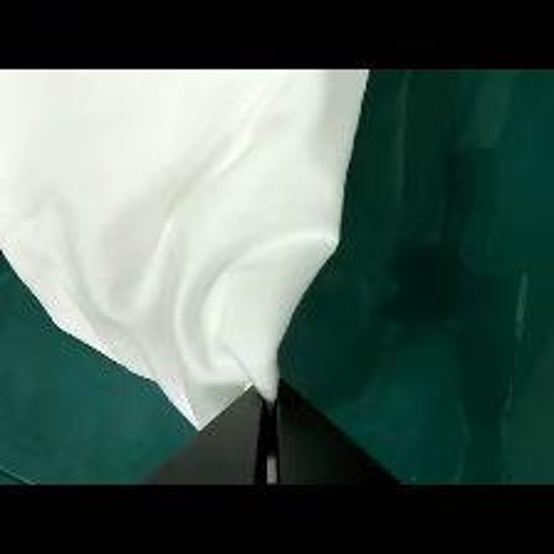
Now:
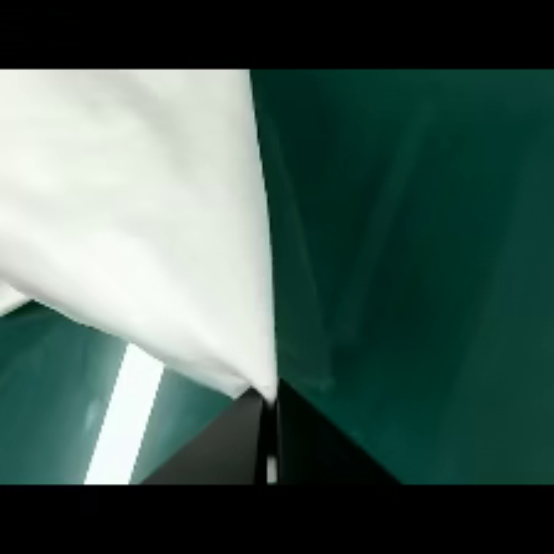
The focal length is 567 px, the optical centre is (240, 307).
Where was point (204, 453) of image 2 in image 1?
on the gripper
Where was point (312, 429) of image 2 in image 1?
on the gripper
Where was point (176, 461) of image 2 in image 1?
on the gripper
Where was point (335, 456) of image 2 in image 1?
on the gripper
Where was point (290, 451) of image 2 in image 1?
on the gripper
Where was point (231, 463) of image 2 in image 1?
on the gripper
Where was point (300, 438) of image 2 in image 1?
on the gripper
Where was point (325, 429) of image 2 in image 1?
on the gripper
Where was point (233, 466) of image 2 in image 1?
on the gripper
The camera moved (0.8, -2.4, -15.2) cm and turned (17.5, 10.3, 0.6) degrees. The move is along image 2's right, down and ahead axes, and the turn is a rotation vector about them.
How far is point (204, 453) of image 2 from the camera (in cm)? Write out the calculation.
Match in image 1: it moves with the camera, so can't triangulate
Estimated depth ≈ 11.7 cm
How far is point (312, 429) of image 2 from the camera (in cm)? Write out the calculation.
Match in image 1: it moves with the camera, so can't triangulate
Estimated depth ≈ 12.8 cm
